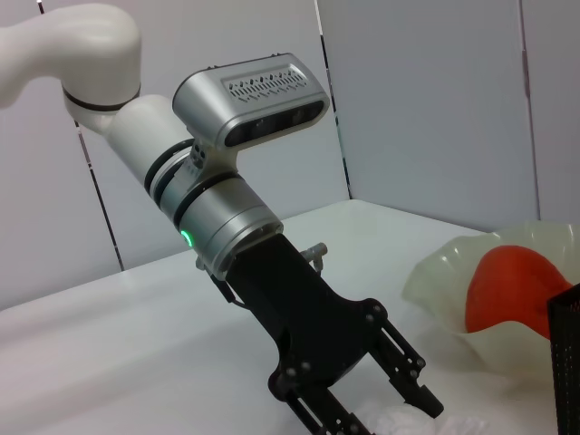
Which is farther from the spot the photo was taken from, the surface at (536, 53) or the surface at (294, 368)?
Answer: The surface at (536, 53) is farther.
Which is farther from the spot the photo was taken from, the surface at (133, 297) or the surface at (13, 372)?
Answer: The surface at (133, 297) is farther.
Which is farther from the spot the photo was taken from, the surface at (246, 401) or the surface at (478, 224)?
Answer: The surface at (478, 224) is farther.
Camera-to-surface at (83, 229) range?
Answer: About 32.9 inches from the camera.
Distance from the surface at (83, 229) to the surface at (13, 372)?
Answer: About 11.7 inches apart.
